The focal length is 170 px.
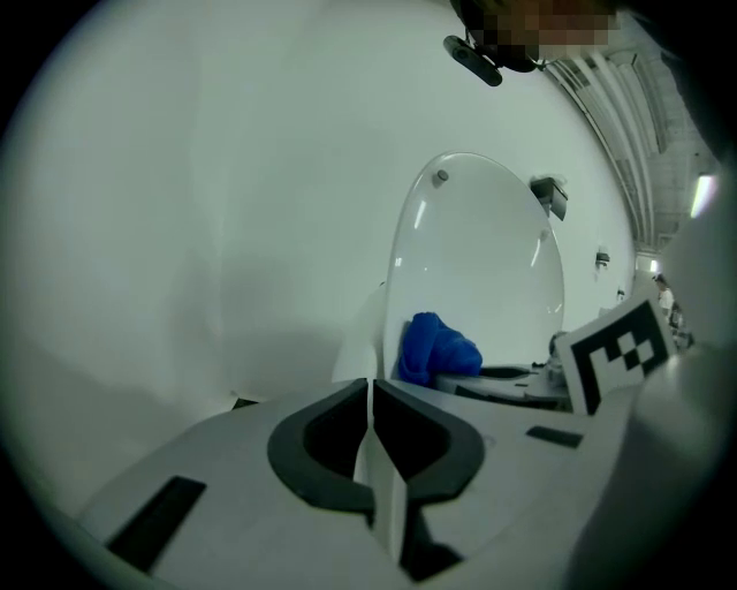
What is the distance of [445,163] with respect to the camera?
7.07 inches

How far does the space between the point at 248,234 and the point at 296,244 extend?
13.8 cm

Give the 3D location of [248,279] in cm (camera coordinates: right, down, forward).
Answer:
(-32.9, -4.3, 42.1)

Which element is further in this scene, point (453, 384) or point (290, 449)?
point (453, 384)

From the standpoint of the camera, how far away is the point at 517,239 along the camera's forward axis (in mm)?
224

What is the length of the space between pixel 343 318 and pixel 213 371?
1.409ft

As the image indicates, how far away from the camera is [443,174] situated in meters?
0.181

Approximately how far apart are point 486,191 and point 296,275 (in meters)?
0.451

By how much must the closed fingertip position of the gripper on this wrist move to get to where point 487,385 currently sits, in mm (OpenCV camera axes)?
(84, 17, 0)

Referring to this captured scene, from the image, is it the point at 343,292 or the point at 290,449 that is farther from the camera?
the point at 343,292

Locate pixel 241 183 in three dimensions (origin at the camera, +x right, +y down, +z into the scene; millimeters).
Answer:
(-342, -300, 359)

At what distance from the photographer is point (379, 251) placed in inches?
18.40

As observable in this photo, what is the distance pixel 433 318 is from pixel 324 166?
464 millimetres

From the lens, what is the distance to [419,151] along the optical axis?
418 millimetres

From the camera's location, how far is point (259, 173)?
364 mm

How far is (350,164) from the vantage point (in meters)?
0.401

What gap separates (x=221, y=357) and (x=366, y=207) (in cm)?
62.3

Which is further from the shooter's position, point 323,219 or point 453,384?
point 323,219

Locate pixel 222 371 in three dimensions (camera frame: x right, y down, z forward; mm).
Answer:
(-465, 246, 434)

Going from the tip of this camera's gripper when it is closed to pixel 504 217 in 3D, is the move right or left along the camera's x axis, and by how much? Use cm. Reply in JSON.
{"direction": "right", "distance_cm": 20.9}

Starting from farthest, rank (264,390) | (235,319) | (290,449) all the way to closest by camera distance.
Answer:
(264,390), (235,319), (290,449)

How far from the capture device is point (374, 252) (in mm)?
466

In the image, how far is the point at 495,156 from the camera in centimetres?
45.2

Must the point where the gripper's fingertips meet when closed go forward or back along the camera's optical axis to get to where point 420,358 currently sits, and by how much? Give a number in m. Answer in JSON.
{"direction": "forward", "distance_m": 0.050}

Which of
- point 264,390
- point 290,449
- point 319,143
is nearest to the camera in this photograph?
point 290,449

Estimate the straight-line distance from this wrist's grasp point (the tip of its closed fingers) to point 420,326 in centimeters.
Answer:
7.7

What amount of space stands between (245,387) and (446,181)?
0.768 meters
